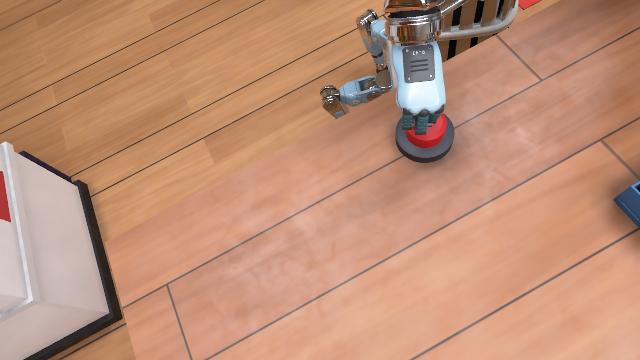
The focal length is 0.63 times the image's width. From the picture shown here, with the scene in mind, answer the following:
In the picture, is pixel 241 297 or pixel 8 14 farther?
pixel 8 14

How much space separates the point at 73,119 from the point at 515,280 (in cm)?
181.6

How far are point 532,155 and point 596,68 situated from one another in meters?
0.180

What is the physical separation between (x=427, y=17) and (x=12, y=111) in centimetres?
201.7

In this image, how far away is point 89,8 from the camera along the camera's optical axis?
2.010m

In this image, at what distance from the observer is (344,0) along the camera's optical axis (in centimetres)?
176.7

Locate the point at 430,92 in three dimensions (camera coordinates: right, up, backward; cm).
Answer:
(12.6, 10.0, -46.8)

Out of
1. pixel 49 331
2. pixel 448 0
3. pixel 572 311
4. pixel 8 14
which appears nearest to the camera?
pixel 572 311

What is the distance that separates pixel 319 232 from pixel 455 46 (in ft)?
2.029

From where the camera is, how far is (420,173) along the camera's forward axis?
59.2 centimetres

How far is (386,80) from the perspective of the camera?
125.5 centimetres

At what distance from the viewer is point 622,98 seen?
23.22 inches

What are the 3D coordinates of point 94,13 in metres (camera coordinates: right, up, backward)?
(-1.092, 0.806, -1.989)

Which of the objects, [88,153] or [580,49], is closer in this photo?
[580,49]

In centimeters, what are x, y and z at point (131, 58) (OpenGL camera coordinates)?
(-83.9, 54.1, -182.8)

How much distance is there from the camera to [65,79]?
1.840 meters

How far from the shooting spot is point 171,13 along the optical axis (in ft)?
6.247

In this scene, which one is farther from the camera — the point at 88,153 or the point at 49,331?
the point at 88,153

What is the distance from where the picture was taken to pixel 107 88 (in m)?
1.778

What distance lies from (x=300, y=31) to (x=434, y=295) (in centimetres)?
145.7

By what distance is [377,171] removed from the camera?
604mm

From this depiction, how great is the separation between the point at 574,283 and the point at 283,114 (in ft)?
4.026

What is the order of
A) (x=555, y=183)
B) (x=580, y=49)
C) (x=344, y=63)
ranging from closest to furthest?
(x=555, y=183) < (x=580, y=49) < (x=344, y=63)
